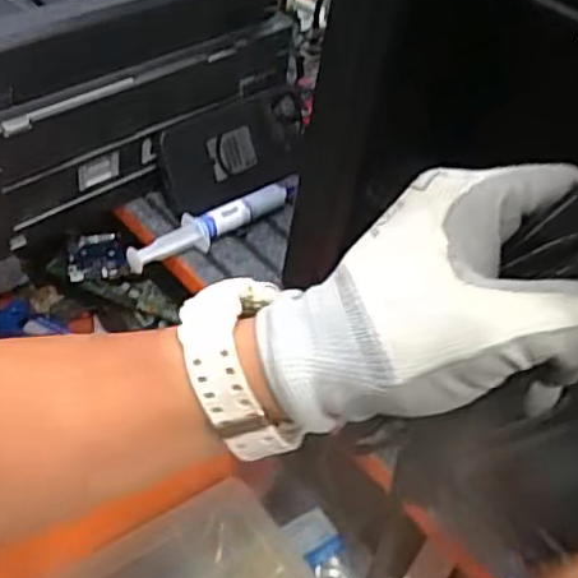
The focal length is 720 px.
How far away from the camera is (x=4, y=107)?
18.17 inches

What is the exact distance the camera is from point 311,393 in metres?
0.29

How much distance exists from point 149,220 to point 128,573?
0.26 meters

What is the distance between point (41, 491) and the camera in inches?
13.30

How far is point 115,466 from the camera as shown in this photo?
1.090 feet

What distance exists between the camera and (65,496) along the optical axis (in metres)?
0.34

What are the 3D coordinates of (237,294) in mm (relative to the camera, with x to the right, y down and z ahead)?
(-24, 1, 324)

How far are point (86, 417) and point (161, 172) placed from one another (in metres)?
0.32

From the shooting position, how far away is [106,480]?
13.30 inches

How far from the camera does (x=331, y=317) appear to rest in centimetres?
29.3

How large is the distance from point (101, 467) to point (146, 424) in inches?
1.30

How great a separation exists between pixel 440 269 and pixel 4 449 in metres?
0.21

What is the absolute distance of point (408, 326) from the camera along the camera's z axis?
10.77 inches

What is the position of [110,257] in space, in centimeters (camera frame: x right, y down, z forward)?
(-16.6, -3.0, 65.1)

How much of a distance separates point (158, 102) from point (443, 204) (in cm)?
34.3

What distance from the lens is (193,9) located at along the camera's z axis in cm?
54.0

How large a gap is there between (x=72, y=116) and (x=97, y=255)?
0.18 metres

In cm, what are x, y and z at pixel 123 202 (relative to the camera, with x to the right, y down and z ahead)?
(-14.3, -7.4, 60.1)
